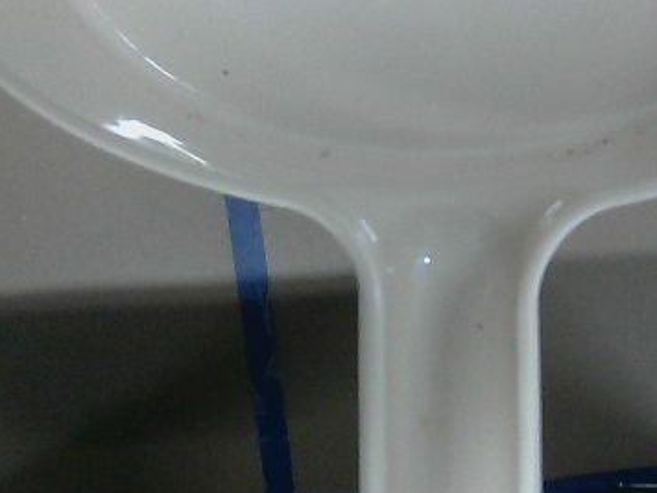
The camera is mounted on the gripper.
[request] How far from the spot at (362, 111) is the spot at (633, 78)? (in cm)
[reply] About 6.5 cm apart.
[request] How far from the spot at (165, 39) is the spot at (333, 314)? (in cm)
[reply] About 9.8 cm apart.
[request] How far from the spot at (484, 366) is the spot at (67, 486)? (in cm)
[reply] About 19.0 cm apart.
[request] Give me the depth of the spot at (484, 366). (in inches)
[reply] 5.6 in, roughly.
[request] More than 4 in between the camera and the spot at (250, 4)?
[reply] yes
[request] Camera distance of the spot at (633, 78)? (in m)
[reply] About 0.200 m from the camera.
